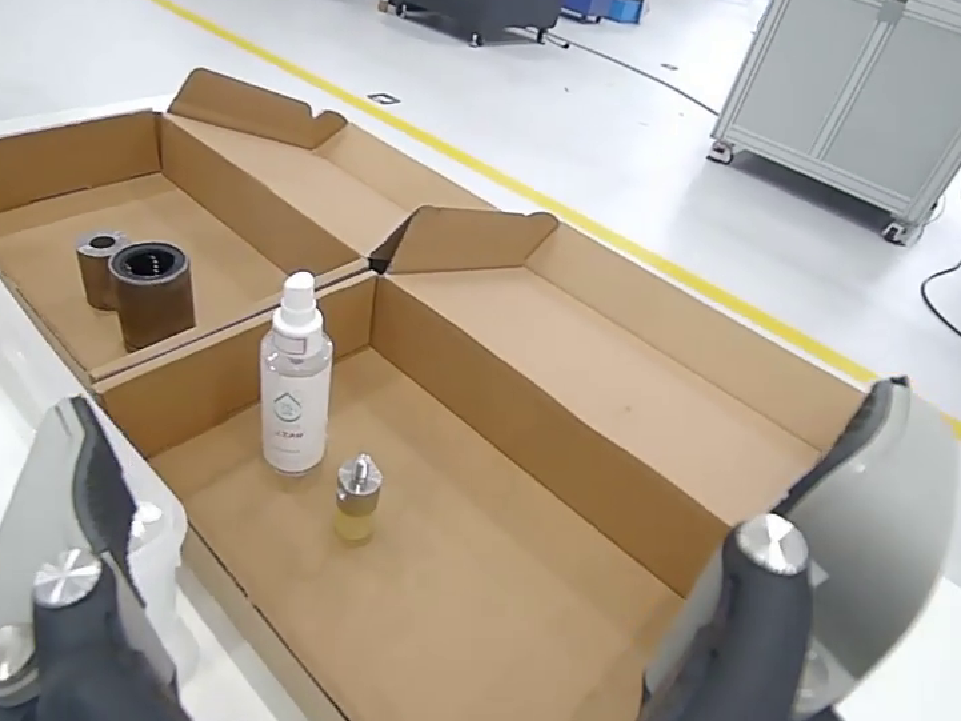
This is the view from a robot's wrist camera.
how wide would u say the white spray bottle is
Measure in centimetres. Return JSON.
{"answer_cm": 3.8}
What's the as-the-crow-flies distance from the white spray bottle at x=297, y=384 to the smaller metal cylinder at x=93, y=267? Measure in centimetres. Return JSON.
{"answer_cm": 22.2}
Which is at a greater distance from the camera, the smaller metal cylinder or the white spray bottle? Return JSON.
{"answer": "smaller metal cylinder"}
